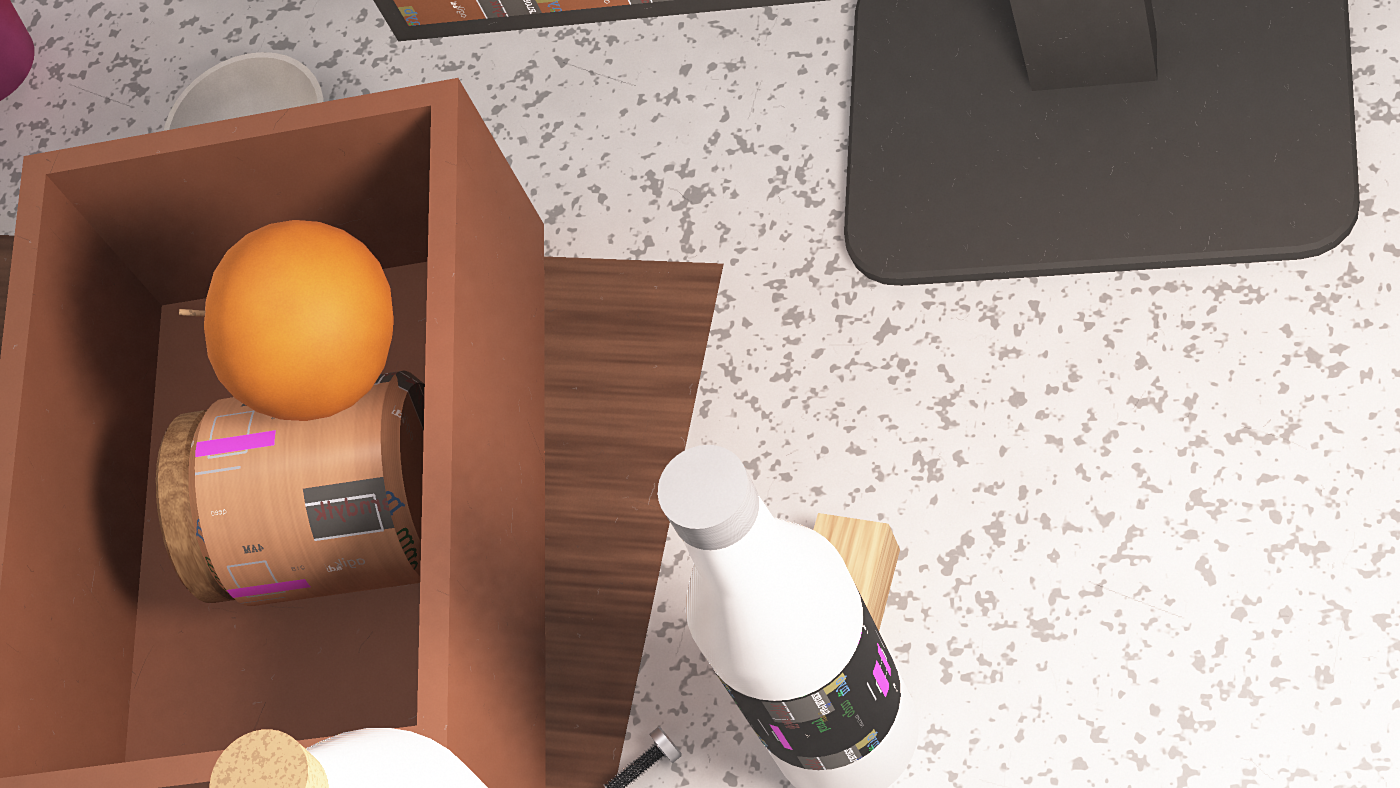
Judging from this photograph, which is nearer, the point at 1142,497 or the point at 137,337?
the point at 1142,497

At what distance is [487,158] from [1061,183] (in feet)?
0.815

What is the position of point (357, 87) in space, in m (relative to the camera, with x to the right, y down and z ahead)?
(-0.167, -0.149, 1.233)

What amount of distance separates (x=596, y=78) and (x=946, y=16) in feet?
0.555

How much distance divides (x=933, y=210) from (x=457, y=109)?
213mm

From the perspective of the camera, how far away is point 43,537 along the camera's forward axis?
1.046m

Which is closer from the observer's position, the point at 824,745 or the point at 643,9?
the point at 824,745

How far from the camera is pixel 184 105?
123.4cm

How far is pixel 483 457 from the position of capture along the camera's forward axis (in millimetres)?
1020

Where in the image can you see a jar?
(295,498)

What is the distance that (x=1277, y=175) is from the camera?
42.19 inches

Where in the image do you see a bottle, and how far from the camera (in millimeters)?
(787, 631), 871 millimeters

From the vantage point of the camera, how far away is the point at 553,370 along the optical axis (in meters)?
1.129

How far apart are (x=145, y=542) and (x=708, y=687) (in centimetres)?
27.6

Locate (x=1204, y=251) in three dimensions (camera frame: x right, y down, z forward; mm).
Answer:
(212, -60, 1064)

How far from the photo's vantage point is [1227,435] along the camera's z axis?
1033 millimetres

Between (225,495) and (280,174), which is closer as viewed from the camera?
(225,495)

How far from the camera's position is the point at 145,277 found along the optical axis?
1175 mm

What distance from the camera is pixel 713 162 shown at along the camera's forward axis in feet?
3.805
